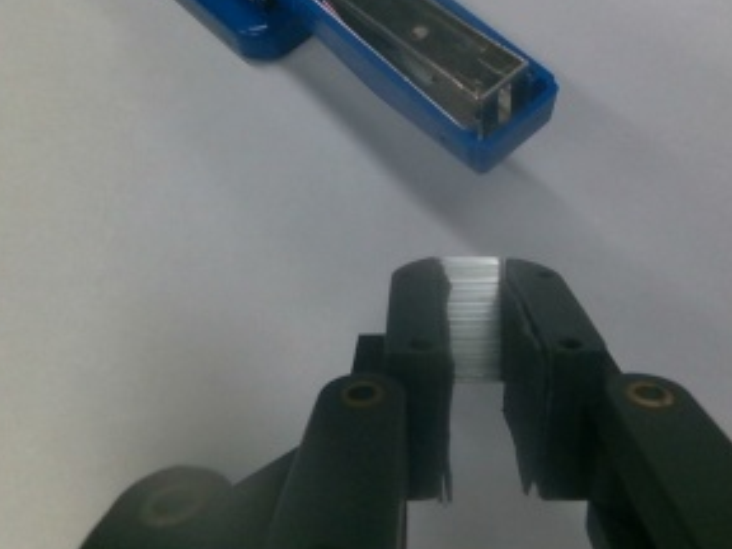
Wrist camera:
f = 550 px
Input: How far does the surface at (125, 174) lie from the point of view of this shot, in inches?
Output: 6.6 in
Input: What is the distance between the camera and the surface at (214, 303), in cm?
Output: 14.8 cm
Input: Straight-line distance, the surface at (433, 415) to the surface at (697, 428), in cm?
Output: 3.1 cm
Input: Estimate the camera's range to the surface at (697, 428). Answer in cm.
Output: 5.8 cm
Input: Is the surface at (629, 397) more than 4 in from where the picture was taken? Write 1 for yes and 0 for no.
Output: 0
